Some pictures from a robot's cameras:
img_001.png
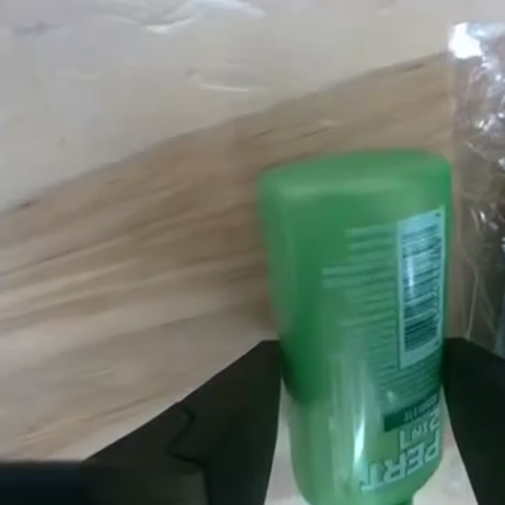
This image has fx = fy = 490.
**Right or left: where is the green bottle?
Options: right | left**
right

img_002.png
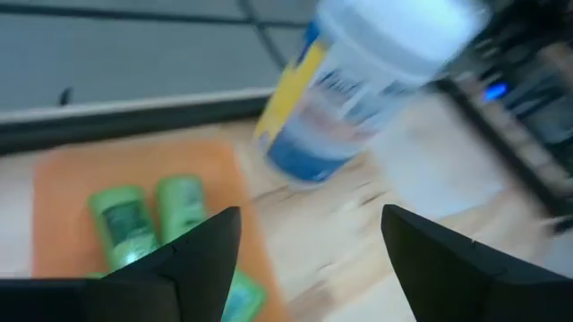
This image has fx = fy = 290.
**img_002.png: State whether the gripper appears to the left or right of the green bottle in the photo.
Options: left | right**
right

